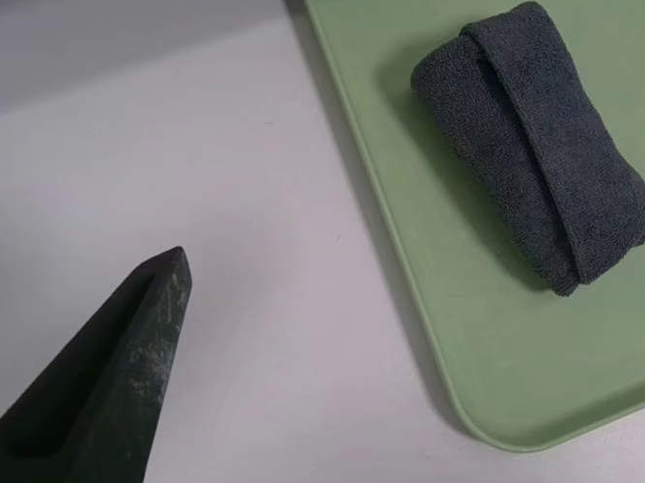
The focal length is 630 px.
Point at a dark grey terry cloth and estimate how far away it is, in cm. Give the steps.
Location: (498, 87)
Edge pixels: (464, 28), (618, 261)
Span in pixels = √((618 - 464)² + (261 - 28)²) = 279 px
Actual span ≈ 11.4 cm
Distance = focal length × actual span / span in pixels = 630 × 11.4 / 279 = 25.7 cm
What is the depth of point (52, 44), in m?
0.276
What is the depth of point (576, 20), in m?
0.302
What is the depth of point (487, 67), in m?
0.252
